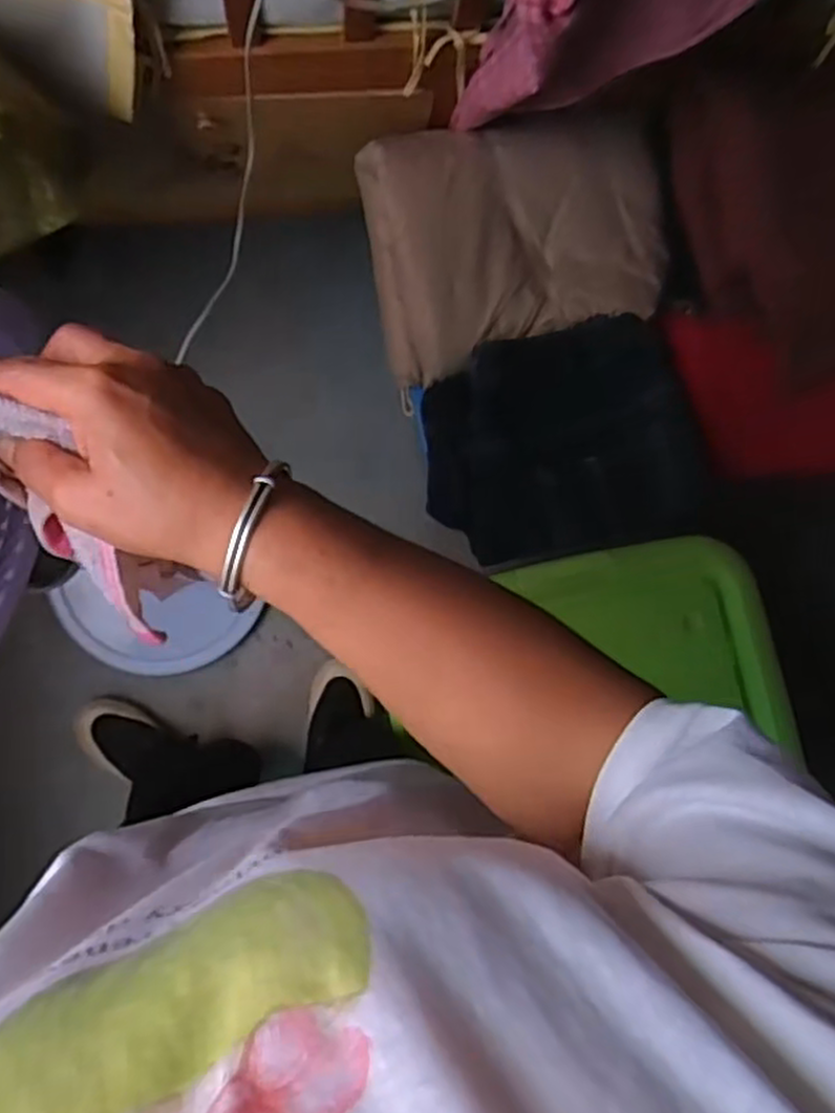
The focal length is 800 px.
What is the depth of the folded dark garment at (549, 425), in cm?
92.4
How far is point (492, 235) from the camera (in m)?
0.872
